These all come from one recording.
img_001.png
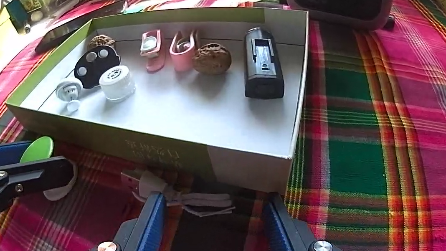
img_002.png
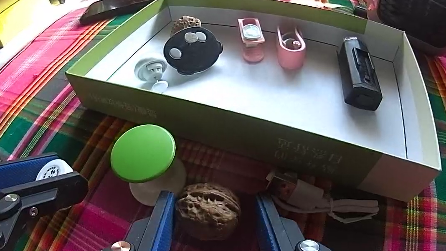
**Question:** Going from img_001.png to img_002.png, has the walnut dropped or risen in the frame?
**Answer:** dropped

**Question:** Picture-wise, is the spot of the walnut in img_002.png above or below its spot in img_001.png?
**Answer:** below

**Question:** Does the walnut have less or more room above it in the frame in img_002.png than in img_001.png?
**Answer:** more

